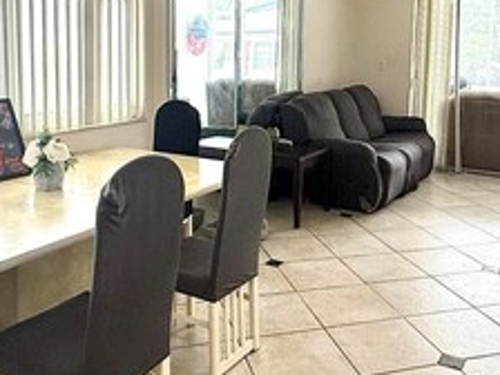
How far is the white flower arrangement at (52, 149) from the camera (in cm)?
237.1
